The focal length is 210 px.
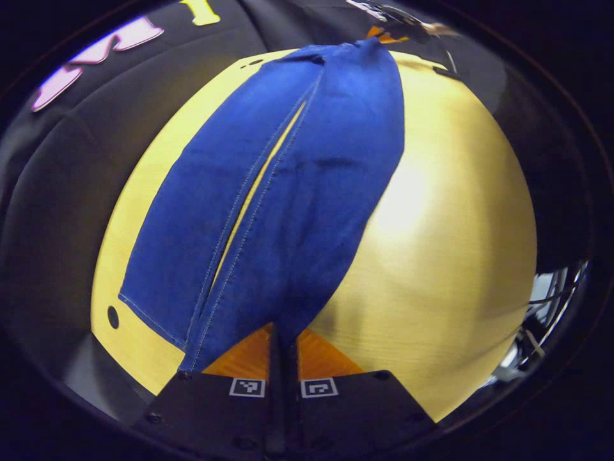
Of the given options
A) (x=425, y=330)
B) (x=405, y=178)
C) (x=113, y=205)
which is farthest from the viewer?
(x=113, y=205)

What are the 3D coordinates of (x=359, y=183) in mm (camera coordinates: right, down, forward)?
(55, -55, 202)

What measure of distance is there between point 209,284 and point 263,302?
6.8cm

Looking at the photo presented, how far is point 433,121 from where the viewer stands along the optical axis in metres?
0.218

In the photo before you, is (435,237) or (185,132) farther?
(185,132)

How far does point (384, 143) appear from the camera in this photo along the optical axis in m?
0.212

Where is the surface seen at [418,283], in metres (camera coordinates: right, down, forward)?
(0.106, 0.055, 0.166)

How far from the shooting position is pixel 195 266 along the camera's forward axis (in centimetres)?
20.8

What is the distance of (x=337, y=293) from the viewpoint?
0.177 metres

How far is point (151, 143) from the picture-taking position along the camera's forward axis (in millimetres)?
321

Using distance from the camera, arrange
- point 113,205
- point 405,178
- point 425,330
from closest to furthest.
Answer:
point 425,330 → point 405,178 → point 113,205

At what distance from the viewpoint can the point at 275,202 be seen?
0.699 feet

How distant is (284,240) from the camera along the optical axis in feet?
0.640

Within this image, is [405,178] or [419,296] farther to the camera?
[405,178]

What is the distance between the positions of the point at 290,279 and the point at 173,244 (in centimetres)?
16.4

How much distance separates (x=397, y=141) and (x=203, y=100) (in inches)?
16.71

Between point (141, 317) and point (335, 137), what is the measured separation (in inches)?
15.33

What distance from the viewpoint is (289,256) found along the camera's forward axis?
18.9 centimetres

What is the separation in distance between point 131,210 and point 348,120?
39.5 centimetres

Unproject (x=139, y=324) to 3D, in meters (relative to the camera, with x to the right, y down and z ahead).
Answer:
(-0.252, 0.164, 0.202)

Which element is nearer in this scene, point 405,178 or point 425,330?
point 425,330

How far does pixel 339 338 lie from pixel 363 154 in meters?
0.215

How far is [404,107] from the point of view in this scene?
23.2cm
